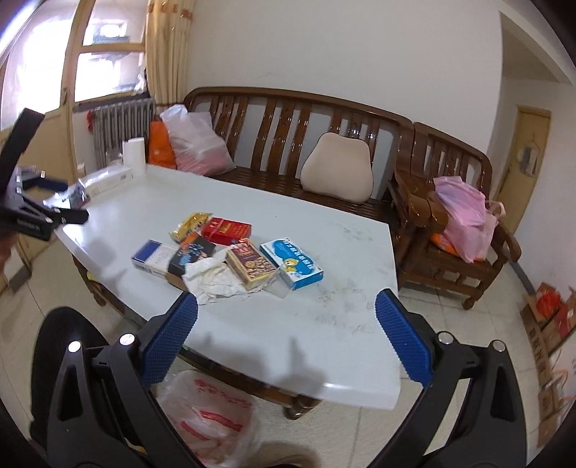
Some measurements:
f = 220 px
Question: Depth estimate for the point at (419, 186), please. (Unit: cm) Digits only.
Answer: 95.4

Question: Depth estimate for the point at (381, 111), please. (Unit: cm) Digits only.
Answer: 115.2

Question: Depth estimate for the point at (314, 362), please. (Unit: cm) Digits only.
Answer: 23.7

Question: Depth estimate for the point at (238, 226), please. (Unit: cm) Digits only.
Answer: 42.7

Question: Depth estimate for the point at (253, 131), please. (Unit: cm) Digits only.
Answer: 143.0

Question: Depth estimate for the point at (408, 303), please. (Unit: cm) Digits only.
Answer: 99.8

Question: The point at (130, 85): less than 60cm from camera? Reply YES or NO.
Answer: NO

